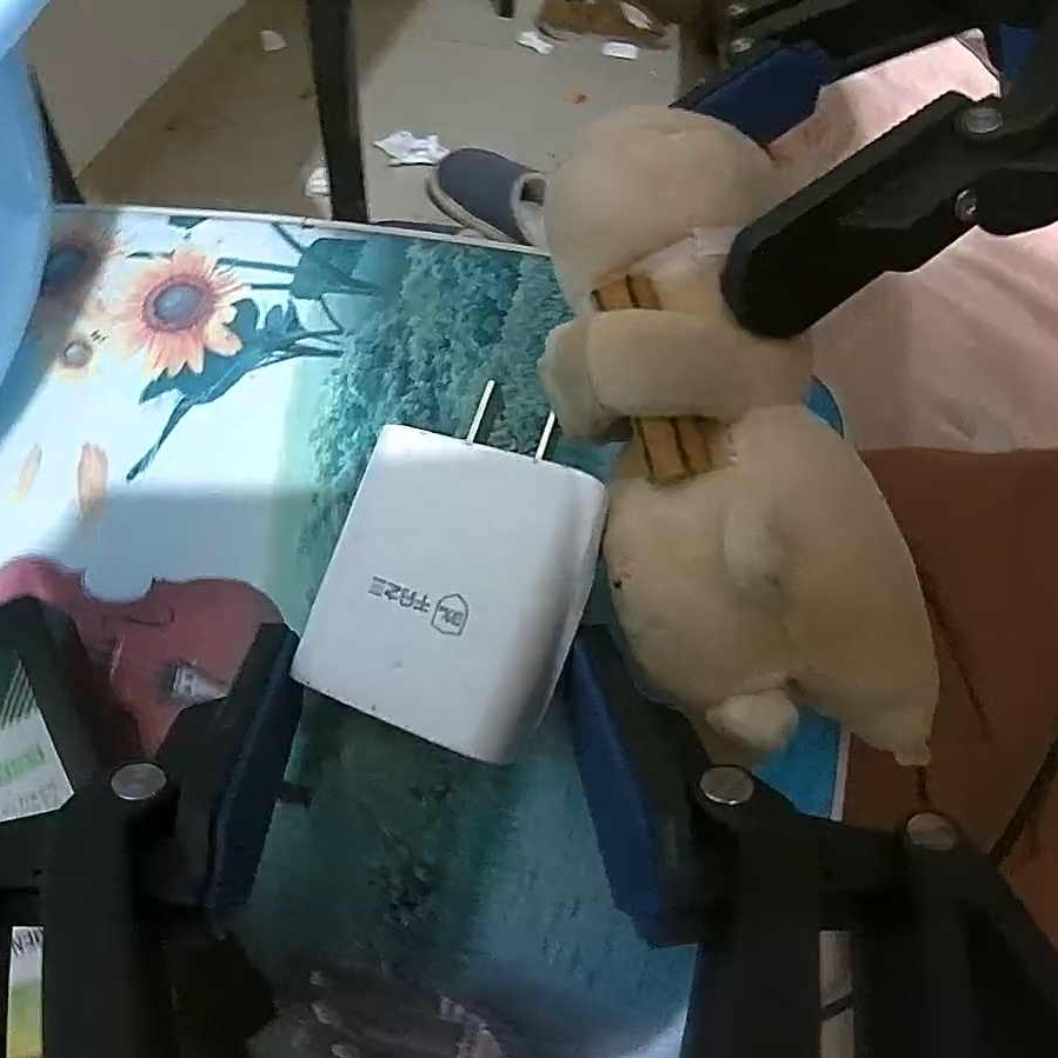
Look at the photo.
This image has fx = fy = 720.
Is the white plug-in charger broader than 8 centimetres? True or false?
False

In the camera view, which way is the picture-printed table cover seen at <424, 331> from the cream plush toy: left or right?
Left

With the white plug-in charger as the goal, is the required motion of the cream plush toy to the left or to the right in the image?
Left

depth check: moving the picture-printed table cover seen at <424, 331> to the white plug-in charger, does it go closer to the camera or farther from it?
Closer

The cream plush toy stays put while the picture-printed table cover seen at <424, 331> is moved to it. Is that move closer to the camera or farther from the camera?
Closer

